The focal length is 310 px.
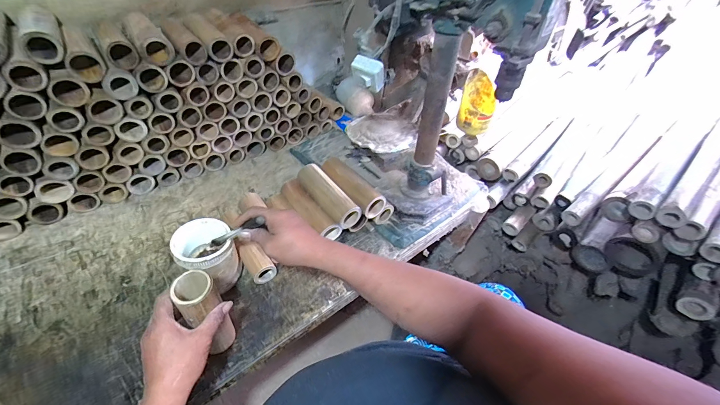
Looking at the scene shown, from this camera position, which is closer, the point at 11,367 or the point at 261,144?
the point at 11,367

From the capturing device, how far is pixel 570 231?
2.758ft

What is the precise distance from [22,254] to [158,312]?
465mm

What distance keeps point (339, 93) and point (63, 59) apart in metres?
0.686

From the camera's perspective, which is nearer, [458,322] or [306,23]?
[458,322]

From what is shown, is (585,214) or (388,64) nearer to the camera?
(585,214)

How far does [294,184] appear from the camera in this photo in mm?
745

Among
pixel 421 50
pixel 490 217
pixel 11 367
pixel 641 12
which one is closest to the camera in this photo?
pixel 11 367

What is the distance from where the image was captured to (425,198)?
2.463ft

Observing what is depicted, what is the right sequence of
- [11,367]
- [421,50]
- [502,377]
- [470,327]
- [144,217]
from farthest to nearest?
[421,50] → [144,217] → [11,367] → [470,327] → [502,377]

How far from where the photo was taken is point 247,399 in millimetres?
924

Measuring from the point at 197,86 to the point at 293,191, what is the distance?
0.316 meters

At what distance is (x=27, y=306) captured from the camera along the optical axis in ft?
1.830

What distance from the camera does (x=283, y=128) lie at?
91.6 cm

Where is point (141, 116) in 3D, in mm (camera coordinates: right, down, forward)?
(-467, -185, 668)

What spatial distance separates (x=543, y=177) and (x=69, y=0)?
46.78 inches

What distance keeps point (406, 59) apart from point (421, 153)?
39.0 centimetres

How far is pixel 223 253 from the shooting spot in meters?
0.548

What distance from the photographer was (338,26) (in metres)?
0.998

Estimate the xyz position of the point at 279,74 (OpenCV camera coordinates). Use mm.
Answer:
(-209, -330, 805)

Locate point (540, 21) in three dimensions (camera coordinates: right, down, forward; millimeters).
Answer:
(231, -232, 401)

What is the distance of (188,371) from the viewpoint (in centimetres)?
38.6

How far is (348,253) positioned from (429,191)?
0.379 m
